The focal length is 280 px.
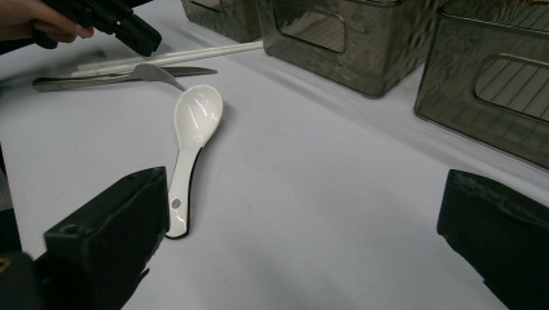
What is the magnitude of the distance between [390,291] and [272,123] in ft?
0.481

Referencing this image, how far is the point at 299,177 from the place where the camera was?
0.191 metres

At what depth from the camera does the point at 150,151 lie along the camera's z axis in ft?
0.763

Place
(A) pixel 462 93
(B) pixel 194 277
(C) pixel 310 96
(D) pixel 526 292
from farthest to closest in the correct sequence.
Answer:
(C) pixel 310 96 > (A) pixel 462 93 > (B) pixel 194 277 > (D) pixel 526 292

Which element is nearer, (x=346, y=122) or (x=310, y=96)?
(x=346, y=122)

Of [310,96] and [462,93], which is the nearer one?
[462,93]

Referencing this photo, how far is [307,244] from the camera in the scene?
158 mm

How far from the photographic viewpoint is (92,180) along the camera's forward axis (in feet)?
0.724

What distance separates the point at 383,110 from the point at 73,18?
12.85 inches

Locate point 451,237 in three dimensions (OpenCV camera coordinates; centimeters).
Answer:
(5.2, 2.4, 8.2)

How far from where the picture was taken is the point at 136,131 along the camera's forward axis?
0.255m

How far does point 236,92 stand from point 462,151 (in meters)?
0.193

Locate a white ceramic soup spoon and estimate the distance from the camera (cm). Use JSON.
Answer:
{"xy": [194, 129], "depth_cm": 23.0}

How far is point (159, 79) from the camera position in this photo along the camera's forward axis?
1.004ft

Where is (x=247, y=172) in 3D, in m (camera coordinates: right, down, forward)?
(-0.019, 0.012, 0.201)

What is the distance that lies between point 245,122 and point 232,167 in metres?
0.050

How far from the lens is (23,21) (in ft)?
0.976

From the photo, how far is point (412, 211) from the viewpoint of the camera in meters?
0.162
